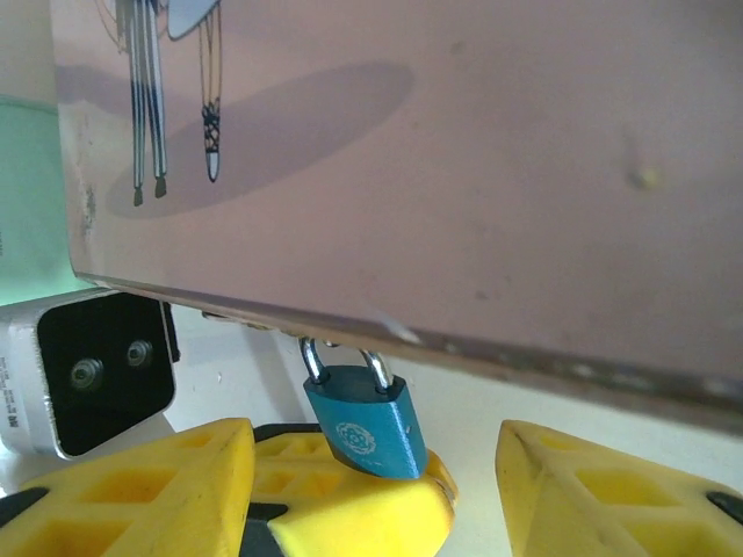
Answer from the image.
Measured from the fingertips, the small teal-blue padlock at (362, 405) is 0.8 centimeters away.
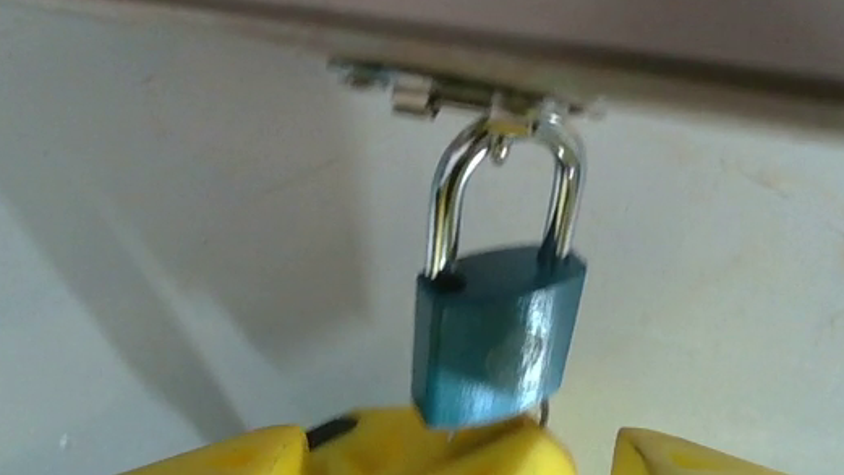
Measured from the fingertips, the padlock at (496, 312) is 2.6 centimeters away.
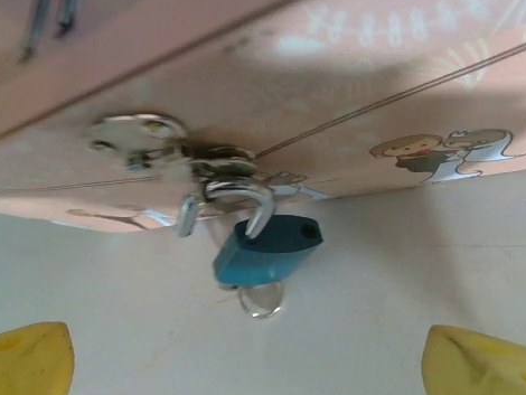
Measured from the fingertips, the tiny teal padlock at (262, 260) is 3.2 centimeters away.
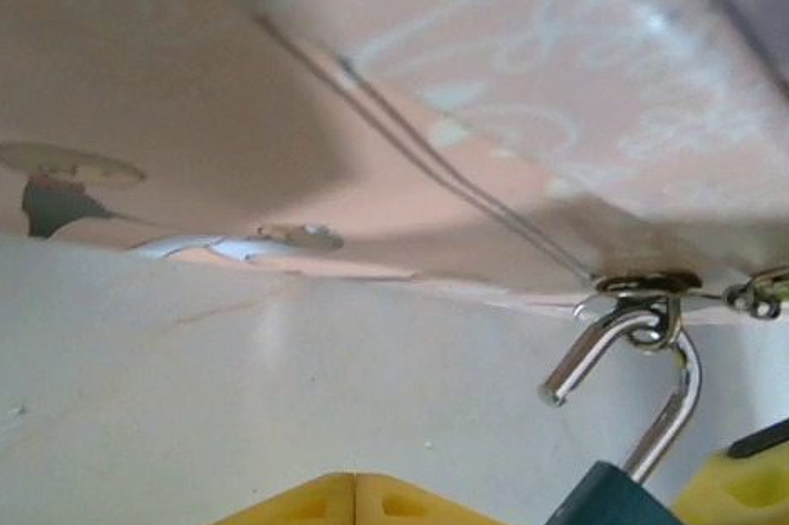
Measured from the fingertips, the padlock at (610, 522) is 3.5 centimeters away.
